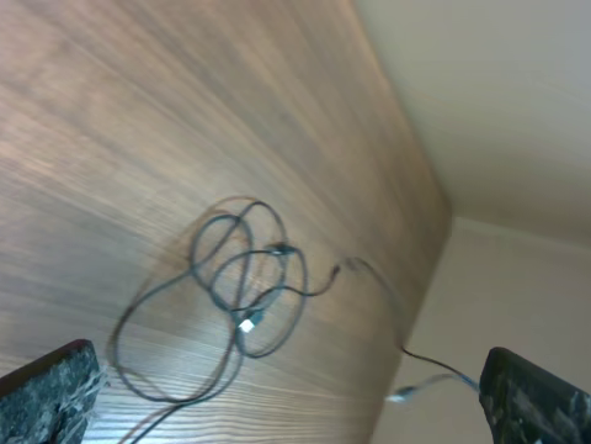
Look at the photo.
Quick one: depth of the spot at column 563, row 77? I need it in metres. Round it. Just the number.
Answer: 0.50
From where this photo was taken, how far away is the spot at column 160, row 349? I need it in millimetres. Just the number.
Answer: 410
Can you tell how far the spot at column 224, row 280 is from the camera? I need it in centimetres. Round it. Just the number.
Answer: 46
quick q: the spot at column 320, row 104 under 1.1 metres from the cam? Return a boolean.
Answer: true
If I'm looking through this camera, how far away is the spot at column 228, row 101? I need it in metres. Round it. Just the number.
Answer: 0.41
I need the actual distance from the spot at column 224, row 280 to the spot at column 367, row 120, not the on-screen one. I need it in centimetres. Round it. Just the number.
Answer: 33
